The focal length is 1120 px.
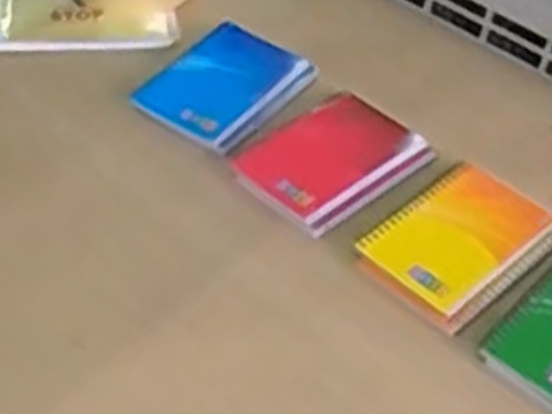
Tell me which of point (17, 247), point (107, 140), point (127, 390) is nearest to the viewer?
point (127, 390)

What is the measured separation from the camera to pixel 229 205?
32.83 inches

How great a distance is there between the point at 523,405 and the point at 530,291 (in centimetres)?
8.9

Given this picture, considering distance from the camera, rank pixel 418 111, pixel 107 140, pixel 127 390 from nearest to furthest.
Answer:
pixel 127 390
pixel 107 140
pixel 418 111

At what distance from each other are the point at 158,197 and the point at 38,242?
0.097m

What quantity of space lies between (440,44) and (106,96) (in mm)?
321

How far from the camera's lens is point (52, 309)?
751mm

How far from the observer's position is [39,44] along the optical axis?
96.5 centimetres

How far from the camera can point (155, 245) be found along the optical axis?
2.625 feet

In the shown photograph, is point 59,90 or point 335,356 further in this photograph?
point 59,90

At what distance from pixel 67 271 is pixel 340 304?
0.192 m

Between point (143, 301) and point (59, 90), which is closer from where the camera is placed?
point (143, 301)

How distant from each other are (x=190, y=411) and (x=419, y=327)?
17.3cm

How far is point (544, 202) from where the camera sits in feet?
2.899

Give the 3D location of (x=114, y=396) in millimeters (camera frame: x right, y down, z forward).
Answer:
(-103, 122, 709)

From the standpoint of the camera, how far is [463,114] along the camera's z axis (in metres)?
0.972

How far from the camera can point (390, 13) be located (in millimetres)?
1065

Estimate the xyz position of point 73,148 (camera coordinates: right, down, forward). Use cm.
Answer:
(-15.8, -4.6, 86.9)

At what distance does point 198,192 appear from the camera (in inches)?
33.02

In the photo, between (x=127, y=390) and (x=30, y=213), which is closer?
(x=127, y=390)

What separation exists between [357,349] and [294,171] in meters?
0.160

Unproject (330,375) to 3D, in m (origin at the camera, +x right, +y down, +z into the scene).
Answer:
(0.035, 0.111, 0.741)

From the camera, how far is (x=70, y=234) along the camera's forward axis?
31.62 inches
